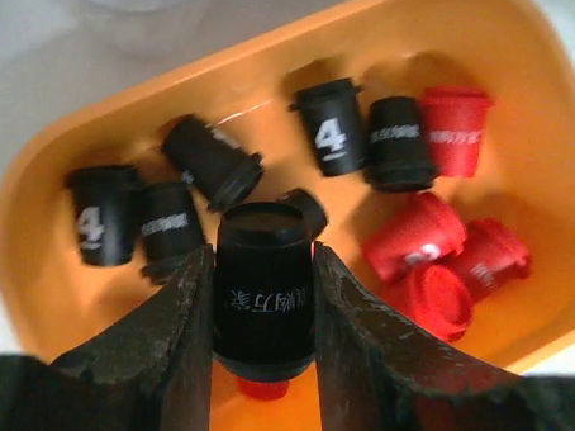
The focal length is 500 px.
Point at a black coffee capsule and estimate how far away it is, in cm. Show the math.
Location: (262, 279)
Opposite edges: (264, 203), (264, 382)
Span in pixels = 382 - 203 = 179 px
True span ~ 4.8 cm
Distance = focal length * true span / span in pixels = 500 * 4.8 / 179 = 13.4 cm
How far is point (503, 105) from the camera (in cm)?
24.4
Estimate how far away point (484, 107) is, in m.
0.234
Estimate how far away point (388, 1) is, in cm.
19.6
